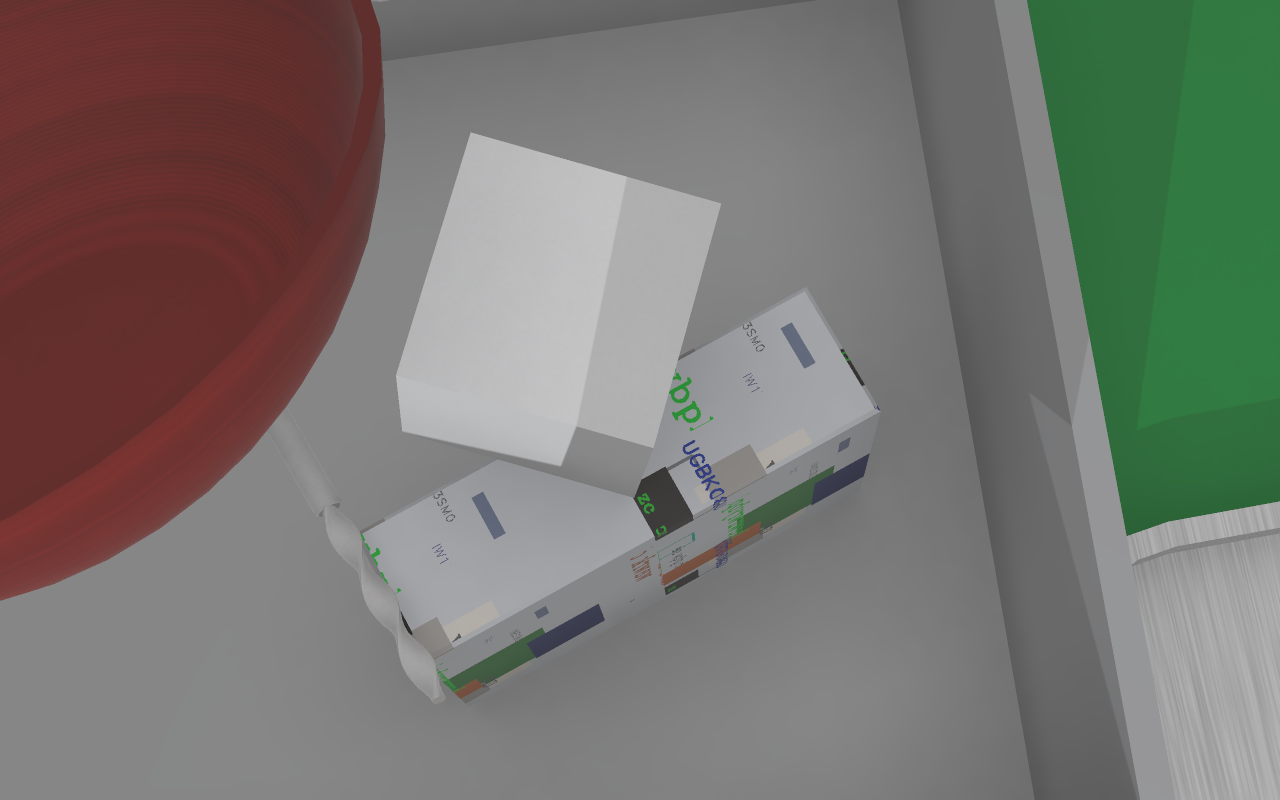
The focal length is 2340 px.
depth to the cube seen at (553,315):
37.5 cm
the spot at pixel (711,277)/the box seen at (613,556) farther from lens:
the spot at pixel (711,277)
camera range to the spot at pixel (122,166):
41.5 cm
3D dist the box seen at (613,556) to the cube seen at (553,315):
5.5 cm
